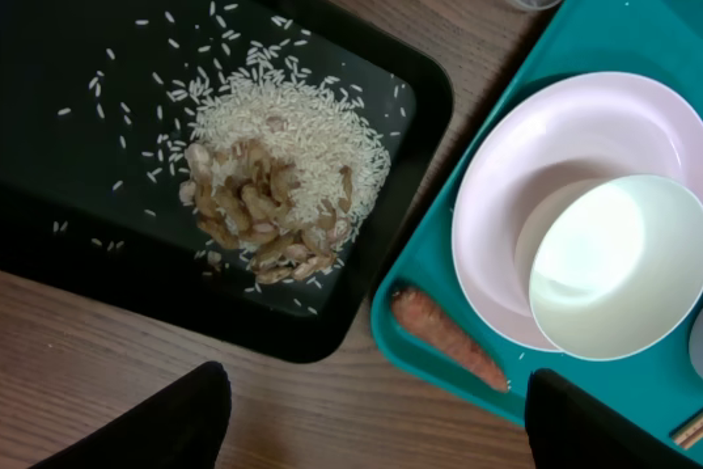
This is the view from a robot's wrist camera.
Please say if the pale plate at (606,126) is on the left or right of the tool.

Right

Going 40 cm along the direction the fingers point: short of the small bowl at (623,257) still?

No

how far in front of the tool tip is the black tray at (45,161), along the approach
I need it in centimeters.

15.7 cm

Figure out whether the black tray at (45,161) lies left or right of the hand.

Left

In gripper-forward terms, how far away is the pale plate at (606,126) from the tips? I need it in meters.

0.203 m

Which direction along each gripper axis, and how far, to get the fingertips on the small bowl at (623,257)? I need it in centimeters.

17.1 cm to the right / 7.2 cm down / 18.8 cm forward

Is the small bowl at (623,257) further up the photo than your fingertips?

Yes

